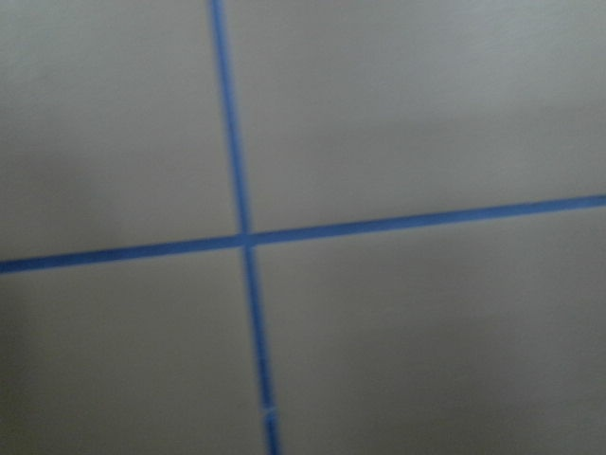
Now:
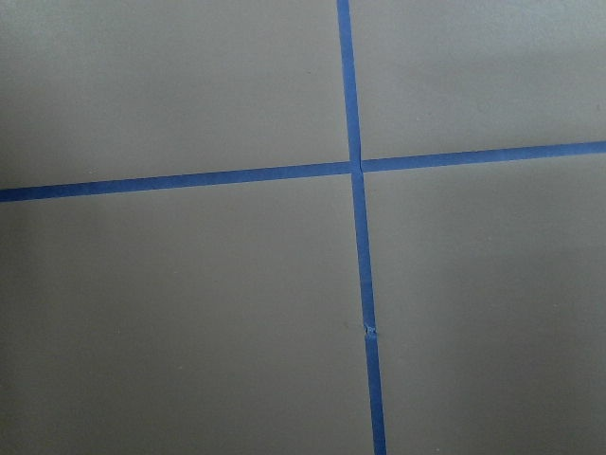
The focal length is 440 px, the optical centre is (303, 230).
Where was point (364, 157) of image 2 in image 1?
[254, 230]
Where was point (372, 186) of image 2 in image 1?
[263, 259]
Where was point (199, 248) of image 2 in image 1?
[83, 332]
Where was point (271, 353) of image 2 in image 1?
[162, 440]
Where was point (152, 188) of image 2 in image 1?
[34, 270]
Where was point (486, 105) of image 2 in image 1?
[377, 173]
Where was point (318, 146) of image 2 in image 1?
[207, 221]
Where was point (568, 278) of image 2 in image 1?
[473, 346]
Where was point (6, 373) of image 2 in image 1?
out of view
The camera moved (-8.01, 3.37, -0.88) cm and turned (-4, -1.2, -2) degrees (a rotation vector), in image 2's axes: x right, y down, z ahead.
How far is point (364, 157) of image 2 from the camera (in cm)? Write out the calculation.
Same point in image 1: (254, 230)
Lens distortion: small
Corrected for the turn = (254, 230) rotated by (4, 1.2, 2) degrees = (264, 198)
Shift in x = 264 - 364 = -100 px
Pixels from centre = 264 - 303 = -39 px
Depth = (focal length × move right - pixels from centre × move ahead) / shift = (440 × (-8.01) - (-39) × (-0.88)) / (-100) = (-3524.4 - 34.32) / (-100) = -3558.72 / (-100) = 35.6 cm
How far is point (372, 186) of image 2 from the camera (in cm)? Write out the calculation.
Same point in image 1: (263, 259)
Lens distortion: small
Corrected for the turn = (263, 259) rotated by (4, 1.2, 2) degrees = (272, 227)
Shift in x = 272 - 372 = -100 px
Pixels from centre = 272 - 303 = -31 px
Depth = (focal length × move right - pixels from centre × move ahead) / shift = (440 × (-8.01) - (-31) × (-0.88)) / (-100) = (-3524.4 - 27.28) / (-100) = -3551.68 / (-100) = 35.5 cm
